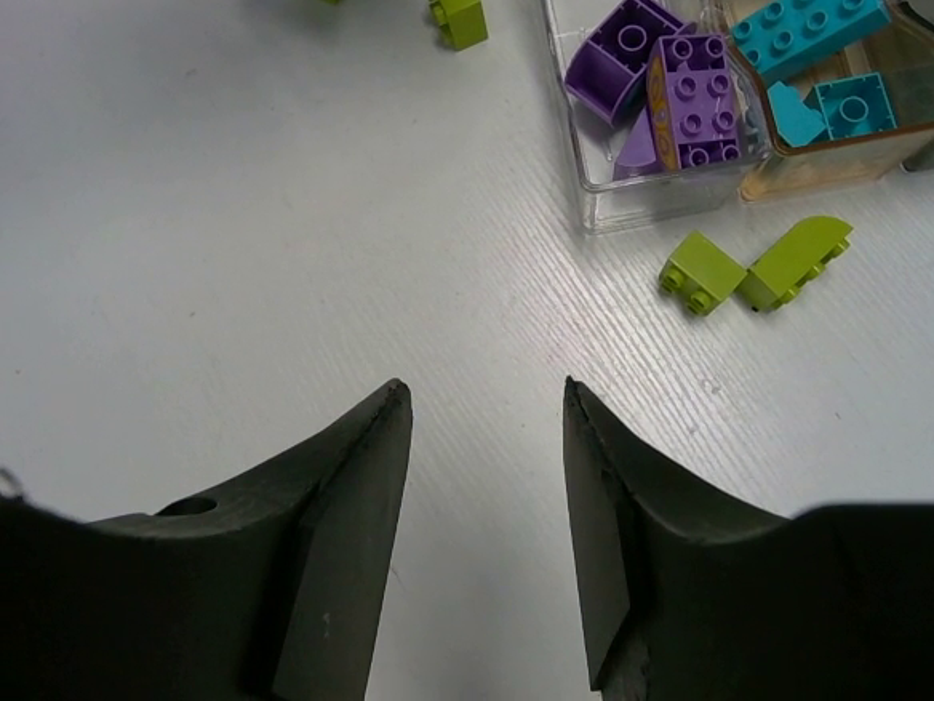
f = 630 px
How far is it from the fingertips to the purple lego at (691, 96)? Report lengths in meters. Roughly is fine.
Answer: 0.19 meters
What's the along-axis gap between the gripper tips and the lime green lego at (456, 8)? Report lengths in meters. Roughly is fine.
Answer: 0.25 meters
